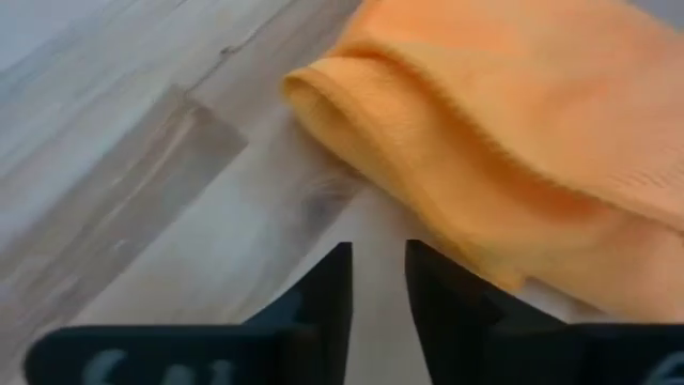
Q1. Camera-wise, the spot at pixel (155, 183) or the spot at pixel (288, 48), which is closer?
A: the spot at pixel (288, 48)
B: the spot at pixel (155, 183)
A1. B

Q2. distance camera the spot at pixel (39, 262)
A: 55.2 cm
B: 32.4 cm
C: 19.1 cm
D: 11.2 cm
A2. D

Q3. Give me the depth of the spot at pixel (530, 222).
A: 11.8 cm
B: 3.0 cm
C: 23.5 cm
D: 5.9 cm
A3. A

Q4. How far away does the spot at pixel (386, 337) sit from the point where this was shot?
A: 11.8 cm
B: 5.5 cm
A4. A

Q5. quick q: the spot at pixel (405, 169) under 21 cm from the cam?
A: Yes
B: No
A5. A

